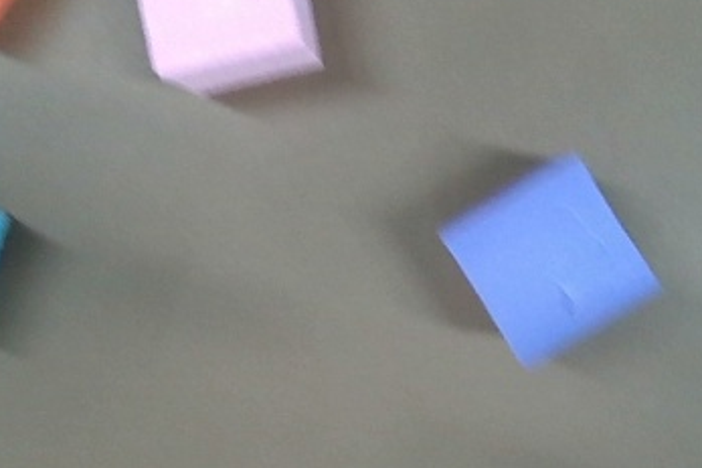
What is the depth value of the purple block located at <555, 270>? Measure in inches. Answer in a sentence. Seen from the camera, the purple block located at <555, 270> lies at a depth of 11.7 inches.
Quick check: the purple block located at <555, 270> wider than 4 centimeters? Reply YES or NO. YES
